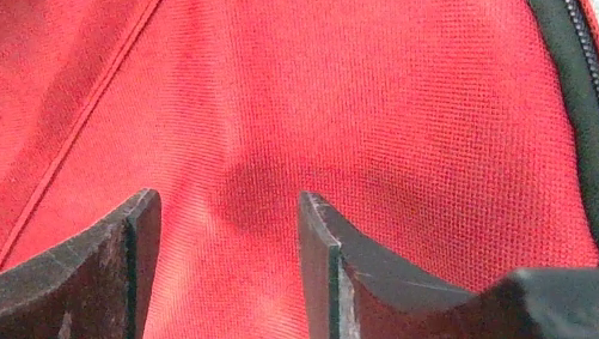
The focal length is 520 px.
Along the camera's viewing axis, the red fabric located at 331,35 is 6 inches out.
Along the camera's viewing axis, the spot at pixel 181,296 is 7 inches out.
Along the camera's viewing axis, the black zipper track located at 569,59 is 5 inches out.
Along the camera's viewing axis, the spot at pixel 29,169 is 8 inches out.
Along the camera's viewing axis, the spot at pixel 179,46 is 7 inches out.
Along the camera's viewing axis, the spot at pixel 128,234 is 4 inches out.
